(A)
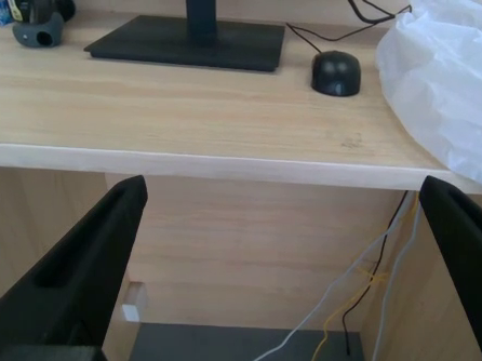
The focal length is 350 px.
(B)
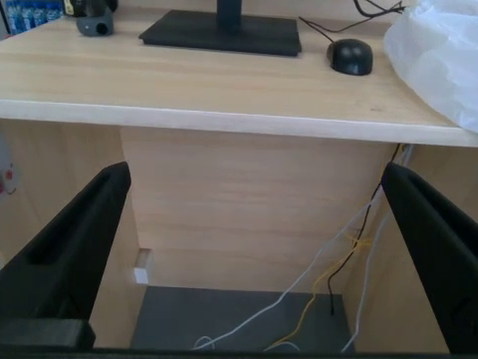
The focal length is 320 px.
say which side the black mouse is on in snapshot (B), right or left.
right

